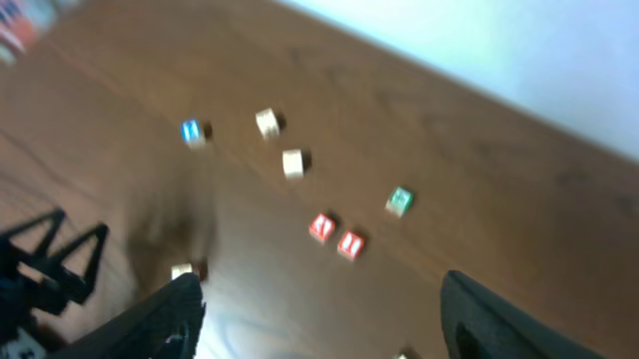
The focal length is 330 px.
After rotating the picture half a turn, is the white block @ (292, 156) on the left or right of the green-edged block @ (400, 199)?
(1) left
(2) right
(2) right
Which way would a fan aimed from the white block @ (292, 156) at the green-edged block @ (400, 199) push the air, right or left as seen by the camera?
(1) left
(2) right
(2) right
